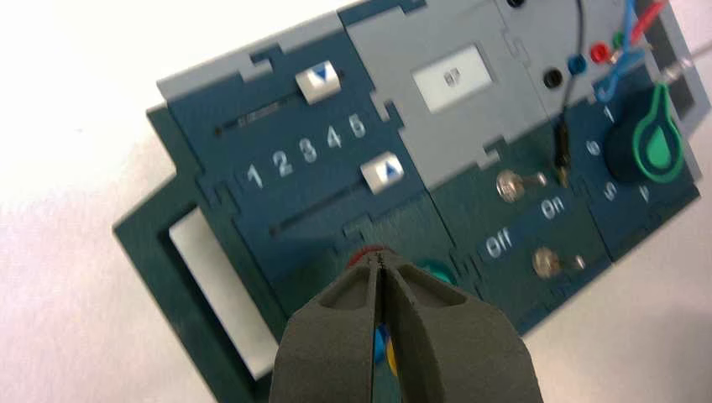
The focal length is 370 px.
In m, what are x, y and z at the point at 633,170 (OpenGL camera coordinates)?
(0.179, 0.022, -0.231)

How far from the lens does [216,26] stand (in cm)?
26.1

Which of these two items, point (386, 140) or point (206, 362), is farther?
point (386, 140)

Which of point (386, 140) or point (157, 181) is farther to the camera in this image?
point (157, 181)

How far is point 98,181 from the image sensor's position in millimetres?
237

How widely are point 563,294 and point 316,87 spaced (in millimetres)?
198

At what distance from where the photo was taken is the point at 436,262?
206mm

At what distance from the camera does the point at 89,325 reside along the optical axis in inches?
9.16

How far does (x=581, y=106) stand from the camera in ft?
0.791

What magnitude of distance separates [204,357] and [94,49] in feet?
0.701

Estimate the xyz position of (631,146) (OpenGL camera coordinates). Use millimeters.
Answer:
(175, 36, -227)

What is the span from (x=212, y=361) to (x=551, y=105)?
0.247 m

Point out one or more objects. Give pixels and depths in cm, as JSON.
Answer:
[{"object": "bottom slider", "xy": [381, 172], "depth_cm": 19.6}]

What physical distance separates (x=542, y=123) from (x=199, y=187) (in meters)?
0.207

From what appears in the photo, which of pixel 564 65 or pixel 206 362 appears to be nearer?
pixel 206 362

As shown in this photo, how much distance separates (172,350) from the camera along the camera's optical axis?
246 millimetres

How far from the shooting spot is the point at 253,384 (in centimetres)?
18.0

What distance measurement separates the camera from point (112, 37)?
0.242m
